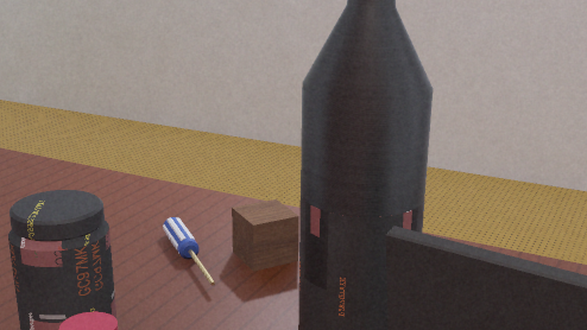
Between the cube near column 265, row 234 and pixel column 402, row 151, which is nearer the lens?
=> pixel column 402, row 151
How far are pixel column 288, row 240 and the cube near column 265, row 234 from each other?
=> 27 millimetres
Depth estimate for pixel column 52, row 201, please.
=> 596 millimetres
